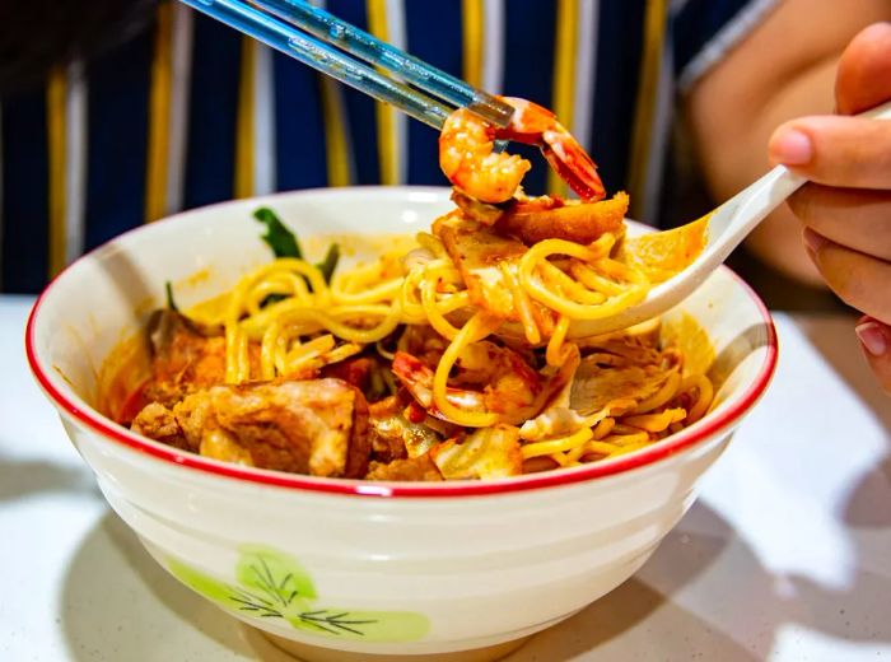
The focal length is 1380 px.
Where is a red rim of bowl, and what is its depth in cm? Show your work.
Position in the image: (418, 488)
Edge pixels: (66, 411), (759, 396)
Apparent size = √((759 − 66)² + (411 − 396)²) = 693 px
True size ≈ 14.8 cm
Depth = focal length × true size ÷ apparent size = 1380 × 14.8 ÷ 693 = 29.5 cm
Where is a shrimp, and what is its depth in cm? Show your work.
Position in the image: (488, 382)
Edge pixels: (396, 377), (565, 386)
Apparent size = √((565 − 396)² + (386 − 377)²) = 169 px
True size ≈ 4.5 cm
Depth = focal length × true size ÷ apparent size = 1380 × 4.5 ÷ 169 = 36.7 cm
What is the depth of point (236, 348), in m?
0.417
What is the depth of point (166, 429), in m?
0.351
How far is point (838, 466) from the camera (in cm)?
42.7
